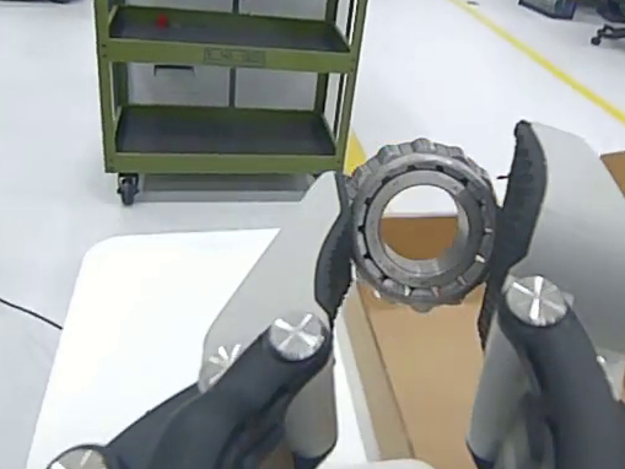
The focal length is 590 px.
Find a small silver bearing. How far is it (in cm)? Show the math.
Location: (418, 281)
Edges: (424, 139), (424, 310)
Span in the image = 310 − 139 = 171 px
True span ≈ 3.6 cm
Distance = focal length × true span / span in the image = 590 × 3.6 / 171 = 12.4 cm
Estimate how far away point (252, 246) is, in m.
0.547
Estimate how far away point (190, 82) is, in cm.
175.8
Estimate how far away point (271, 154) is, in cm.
162.9
